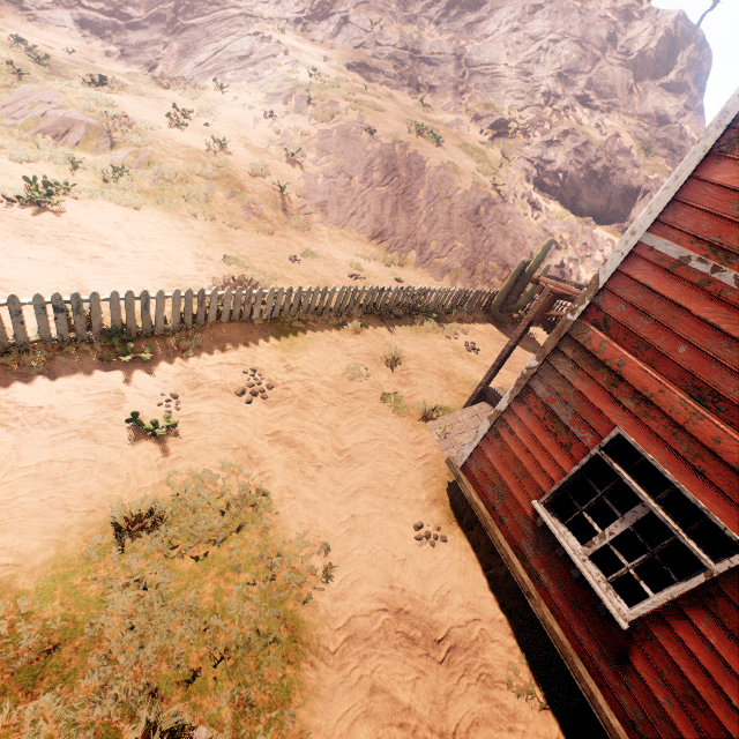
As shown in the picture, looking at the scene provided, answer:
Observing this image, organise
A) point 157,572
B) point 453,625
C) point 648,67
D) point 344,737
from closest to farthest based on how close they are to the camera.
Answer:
point 344,737, point 157,572, point 453,625, point 648,67

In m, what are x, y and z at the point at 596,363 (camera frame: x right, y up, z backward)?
(2.62, 0.07, -4.27)

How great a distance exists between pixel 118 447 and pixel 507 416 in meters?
5.62

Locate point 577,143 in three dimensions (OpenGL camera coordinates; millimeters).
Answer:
(14084, 15254, -24969)

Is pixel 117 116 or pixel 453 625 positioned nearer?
pixel 453 625

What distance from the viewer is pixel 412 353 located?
9.98 m

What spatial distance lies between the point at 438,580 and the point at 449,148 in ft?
69.8

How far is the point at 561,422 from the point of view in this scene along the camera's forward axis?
461 cm

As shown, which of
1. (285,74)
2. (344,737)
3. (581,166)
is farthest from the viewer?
(581,166)

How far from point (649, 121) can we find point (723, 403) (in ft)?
132

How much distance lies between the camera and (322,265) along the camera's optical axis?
12.6 meters

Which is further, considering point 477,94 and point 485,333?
point 477,94

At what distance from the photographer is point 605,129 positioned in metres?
26.8

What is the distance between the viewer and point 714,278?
133 inches

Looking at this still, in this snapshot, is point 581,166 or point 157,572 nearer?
point 157,572

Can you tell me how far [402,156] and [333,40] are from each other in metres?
17.1

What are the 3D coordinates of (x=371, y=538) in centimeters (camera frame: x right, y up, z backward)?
(3, -258, -563)

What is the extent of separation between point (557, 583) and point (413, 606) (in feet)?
6.16

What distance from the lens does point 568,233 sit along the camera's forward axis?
863 inches

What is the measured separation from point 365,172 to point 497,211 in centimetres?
658

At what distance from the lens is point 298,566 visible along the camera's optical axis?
493 cm

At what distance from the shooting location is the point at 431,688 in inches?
173

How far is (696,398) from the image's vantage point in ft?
11.4
